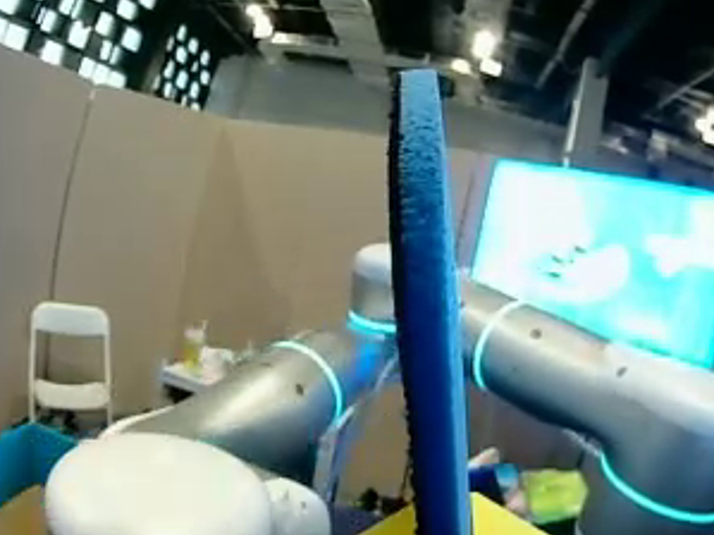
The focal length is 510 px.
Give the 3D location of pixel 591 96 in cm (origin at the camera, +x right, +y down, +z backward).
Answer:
(297.1, -231.7, -586.7)

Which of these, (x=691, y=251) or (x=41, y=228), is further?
(x=41, y=228)

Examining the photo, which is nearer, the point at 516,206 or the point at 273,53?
the point at 516,206

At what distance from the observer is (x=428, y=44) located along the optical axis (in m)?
7.054

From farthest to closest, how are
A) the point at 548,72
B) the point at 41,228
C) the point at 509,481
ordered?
1. the point at 548,72
2. the point at 41,228
3. the point at 509,481

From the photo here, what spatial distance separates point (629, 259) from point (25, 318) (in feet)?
9.114

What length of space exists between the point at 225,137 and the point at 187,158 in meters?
0.254

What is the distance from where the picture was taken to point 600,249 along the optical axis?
172.0 centimetres

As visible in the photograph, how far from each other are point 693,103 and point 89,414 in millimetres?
7629

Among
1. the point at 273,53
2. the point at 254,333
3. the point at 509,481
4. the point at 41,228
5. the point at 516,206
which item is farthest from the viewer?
the point at 273,53

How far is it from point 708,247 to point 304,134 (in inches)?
79.09

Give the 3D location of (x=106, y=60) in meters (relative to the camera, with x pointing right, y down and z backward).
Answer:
(-3.650, -2.891, -6.093)

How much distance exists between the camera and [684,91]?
17.982 ft

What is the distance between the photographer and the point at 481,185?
2.308 meters

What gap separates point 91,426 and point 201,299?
0.976 metres

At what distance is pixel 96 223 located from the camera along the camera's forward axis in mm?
2429

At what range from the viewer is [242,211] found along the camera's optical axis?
108.29 inches

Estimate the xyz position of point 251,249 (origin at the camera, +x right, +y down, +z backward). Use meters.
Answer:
(-0.576, -0.101, -2.723)

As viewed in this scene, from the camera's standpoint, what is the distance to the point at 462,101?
728.2 cm

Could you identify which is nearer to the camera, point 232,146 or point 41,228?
point 41,228

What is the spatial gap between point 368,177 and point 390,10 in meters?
5.203

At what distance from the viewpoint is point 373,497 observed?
240.3 cm

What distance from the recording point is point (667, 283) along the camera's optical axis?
1538 millimetres
